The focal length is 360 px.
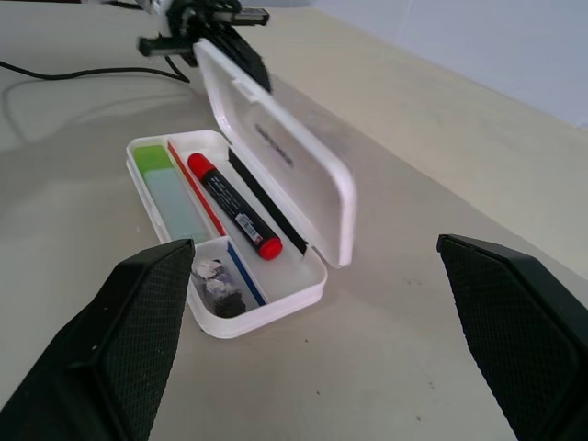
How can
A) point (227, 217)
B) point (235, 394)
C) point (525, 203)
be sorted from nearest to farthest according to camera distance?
point (235, 394)
point (227, 217)
point (525, 203)

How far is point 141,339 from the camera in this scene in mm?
68

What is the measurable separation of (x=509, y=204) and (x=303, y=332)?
26.5cm

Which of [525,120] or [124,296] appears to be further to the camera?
[525,120]

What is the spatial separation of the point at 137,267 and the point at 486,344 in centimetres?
7.7

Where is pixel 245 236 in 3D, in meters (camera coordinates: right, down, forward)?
(-0.031, 0.010, 0.257)

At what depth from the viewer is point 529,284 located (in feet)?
0.220

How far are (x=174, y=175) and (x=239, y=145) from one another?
6.5 centimetres

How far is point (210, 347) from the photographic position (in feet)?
0.656

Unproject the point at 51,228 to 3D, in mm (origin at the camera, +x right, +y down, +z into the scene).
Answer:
(-163, 4, 245)

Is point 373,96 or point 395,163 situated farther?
point 373,96

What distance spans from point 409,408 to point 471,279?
13.4 cm

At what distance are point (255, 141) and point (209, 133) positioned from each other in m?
0.069

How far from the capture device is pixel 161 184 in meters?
0.282

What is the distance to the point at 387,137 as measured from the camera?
1.391 feet

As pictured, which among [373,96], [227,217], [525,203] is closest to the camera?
[227,217]

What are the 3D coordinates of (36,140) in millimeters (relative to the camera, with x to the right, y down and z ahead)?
(-226, -74, 318)

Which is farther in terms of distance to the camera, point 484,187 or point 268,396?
point 484,187

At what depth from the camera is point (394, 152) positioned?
0.400 meters

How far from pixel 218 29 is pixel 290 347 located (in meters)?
0.261

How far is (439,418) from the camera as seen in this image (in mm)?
186

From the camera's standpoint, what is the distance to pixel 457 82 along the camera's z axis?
624 millimetres

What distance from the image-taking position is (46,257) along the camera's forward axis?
0.226 meters
